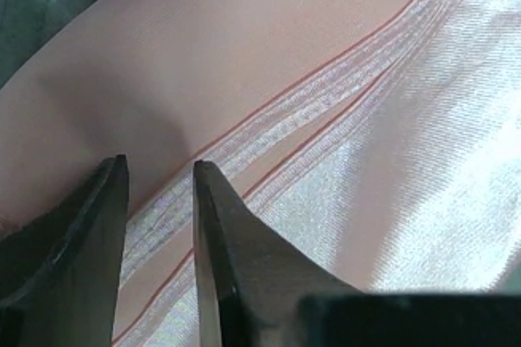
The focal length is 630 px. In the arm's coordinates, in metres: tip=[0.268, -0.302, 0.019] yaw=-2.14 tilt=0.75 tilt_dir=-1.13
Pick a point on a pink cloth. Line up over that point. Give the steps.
Pink cloth: pixel (386, 70)
Going straight down, the gripper lands at: (148, 167)
Offset right in the image ≈ 0.070 m
Offset up in the image ≈ 0.019 m
Image right, in the arm's axes = (cos(yaw), sin(yaw)) = (cos(-2.14), sin(-2.14)) = (-0.539, -0.842)
Image up, in the arm's axes = (-sin(yaw), cos(yaw)) = (0.842, -0.539)
Move = offset right * image right + offset up * image up = 0.070 * (-0.539, -0.842) + 0.019 * (0.842, -0.539) = (-0.022, -0.069) m
New position = tip + move = (0.268, -0.302) + (-0.022, -0.069) = (0.246, -0.371) m
Distance to move = sqrt((-0.022)^2 + (-0.069)^2) = 0.072 m
Lined up before moving (within 0.02 m)? 0.072 >= 0.02, so no
